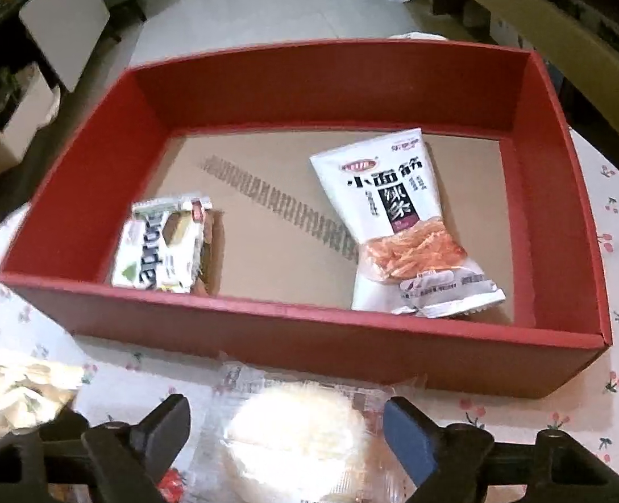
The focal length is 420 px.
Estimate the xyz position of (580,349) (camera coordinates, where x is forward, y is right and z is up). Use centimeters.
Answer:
(11.7, 9.1, -2.9)

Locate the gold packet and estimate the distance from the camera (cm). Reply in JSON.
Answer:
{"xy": [26, 394], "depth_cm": 14.4}

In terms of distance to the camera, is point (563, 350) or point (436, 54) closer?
point (563, 350)

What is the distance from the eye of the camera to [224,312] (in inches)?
5.87

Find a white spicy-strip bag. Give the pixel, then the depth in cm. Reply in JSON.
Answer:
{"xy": [402, 224], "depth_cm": 20.1}

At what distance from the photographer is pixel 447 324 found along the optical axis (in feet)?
0.423

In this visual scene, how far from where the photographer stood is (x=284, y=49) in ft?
0.825

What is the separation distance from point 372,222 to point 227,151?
0.141m

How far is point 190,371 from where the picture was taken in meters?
0.209

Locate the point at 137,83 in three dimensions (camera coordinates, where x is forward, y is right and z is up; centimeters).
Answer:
(28.6, -12.7, 13.1)

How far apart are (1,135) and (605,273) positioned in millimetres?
876

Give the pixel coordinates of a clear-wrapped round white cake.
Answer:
[294,451]

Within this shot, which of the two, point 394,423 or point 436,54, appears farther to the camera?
point 436,54

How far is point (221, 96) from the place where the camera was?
0.291m

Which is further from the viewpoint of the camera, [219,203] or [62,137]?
[62,137]

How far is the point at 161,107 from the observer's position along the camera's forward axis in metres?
0.305

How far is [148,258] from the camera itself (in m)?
0.231

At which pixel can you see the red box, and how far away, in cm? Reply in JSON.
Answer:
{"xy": [311, 343], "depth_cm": 16.1}

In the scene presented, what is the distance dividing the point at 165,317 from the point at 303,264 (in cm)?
8.7

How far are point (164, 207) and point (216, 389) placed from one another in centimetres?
12.2

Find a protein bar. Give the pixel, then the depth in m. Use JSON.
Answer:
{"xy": [163, 246], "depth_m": 0.233}

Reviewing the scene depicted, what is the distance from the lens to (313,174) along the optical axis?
268 mm
